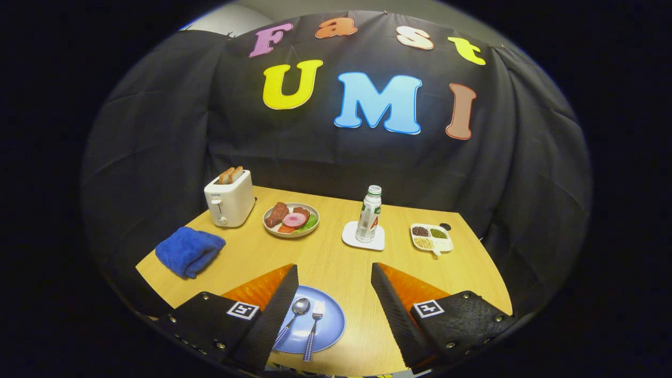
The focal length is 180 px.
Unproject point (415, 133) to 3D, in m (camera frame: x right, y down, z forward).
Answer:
(0.323, -0.267, 0.640)

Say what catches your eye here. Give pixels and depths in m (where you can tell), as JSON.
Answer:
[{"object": "white toaster", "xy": [229, 200], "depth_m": 0.496}, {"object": "bottle", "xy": [369, 213], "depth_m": 0.487}, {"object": "spoon", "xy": [293, 318], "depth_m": 0.253}, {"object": "folded blue cloth", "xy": [189, 251]}, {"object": "wooden table", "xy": [339, 259], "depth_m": 0.454}, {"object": "blue plate", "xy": [329, 312], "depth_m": 0.273}]

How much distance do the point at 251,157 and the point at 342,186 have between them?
0.516m

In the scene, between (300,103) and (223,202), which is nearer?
(223,202)

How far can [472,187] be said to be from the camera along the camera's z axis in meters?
0.652

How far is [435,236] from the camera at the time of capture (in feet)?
1.732

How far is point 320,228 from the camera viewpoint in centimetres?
60.1

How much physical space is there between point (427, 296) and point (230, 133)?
3.545 feet

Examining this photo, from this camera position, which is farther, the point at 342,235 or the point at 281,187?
the point at 281,187

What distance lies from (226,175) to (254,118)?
410mm

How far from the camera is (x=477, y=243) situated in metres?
0.490

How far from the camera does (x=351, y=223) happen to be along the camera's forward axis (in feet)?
2.050

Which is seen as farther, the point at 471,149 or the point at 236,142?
the point at 236,142

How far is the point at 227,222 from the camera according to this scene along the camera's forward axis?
52.4cm

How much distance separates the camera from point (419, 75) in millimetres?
521

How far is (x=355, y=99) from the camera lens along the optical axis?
635 mm

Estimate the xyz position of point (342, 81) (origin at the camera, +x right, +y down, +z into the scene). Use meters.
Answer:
(0.024, -0.523, 0.609)

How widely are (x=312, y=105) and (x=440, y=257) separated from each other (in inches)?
32.55
